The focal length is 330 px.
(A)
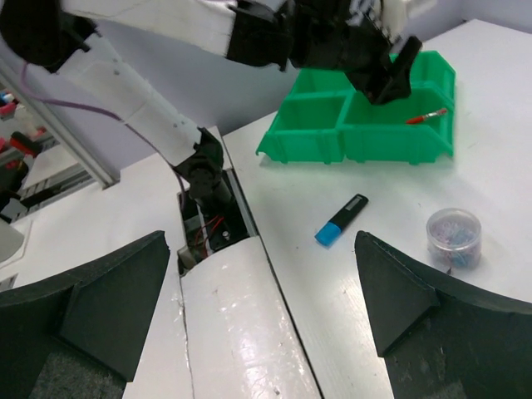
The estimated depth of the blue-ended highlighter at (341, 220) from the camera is 49 centimeters.
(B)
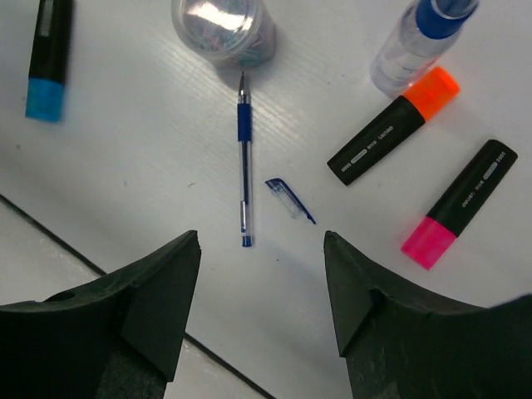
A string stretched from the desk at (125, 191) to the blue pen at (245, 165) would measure 11 centimeters.
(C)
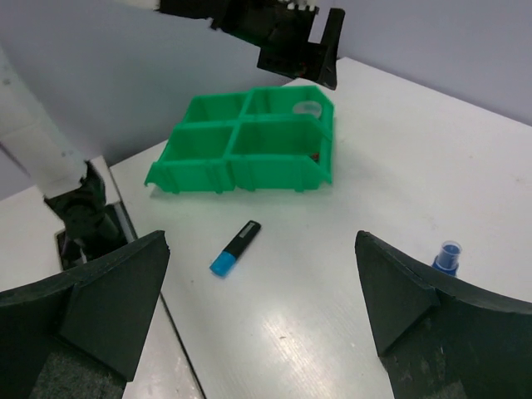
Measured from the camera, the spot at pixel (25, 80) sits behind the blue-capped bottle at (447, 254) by 30 centimeters.
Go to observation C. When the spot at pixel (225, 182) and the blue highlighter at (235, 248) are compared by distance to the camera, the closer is the blue highlighter at (235, 248).
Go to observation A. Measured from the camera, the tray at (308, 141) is 58 centimeters away.
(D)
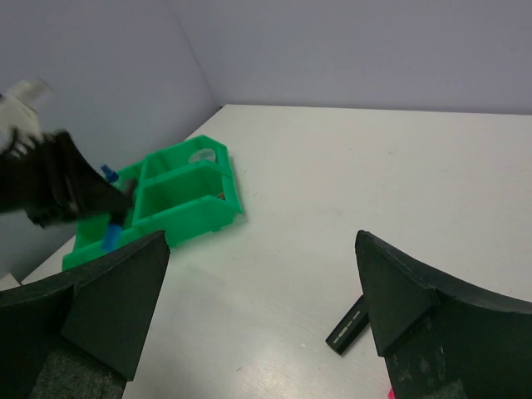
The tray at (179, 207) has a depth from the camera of 55 centimeters.
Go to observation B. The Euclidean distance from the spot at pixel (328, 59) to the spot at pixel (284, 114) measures 5 centimeters.
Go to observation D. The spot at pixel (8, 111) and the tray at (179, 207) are 27 centimeters apart.
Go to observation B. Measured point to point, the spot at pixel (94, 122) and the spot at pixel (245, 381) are 25 centimeters apart.
